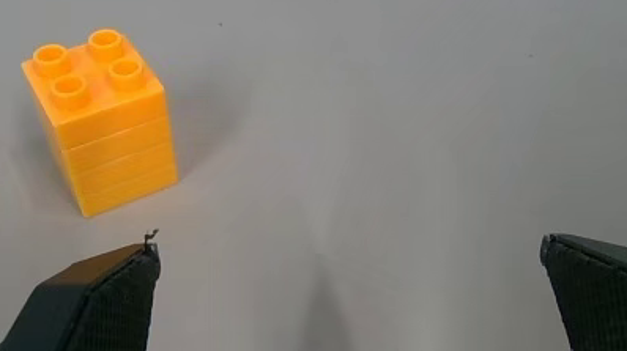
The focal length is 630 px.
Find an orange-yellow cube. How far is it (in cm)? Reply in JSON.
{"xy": [100, 121], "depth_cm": 17.1}
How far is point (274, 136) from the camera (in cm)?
21.9
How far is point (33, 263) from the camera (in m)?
0.182
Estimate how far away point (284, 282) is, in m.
0.177
